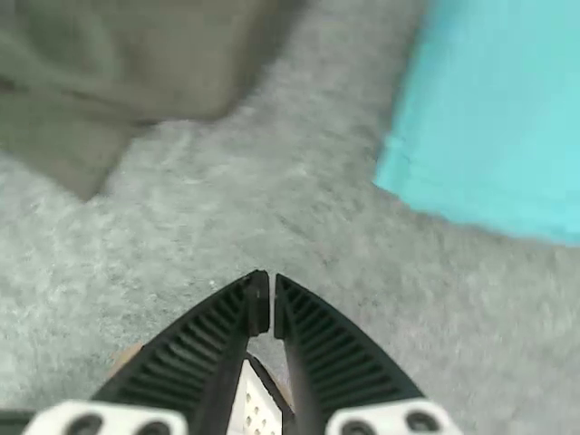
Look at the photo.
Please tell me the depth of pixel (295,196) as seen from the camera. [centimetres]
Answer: Around 23.1 cm
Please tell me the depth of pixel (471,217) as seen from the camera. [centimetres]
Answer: Around 20.6 cm
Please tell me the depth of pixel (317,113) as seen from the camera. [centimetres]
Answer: Around 21.8 cm
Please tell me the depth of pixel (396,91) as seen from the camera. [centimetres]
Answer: Around 21.6 cm
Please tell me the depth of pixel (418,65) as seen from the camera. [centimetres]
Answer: Around 20.2 cm
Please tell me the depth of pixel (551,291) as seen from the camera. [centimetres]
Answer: Around 25.7 cm
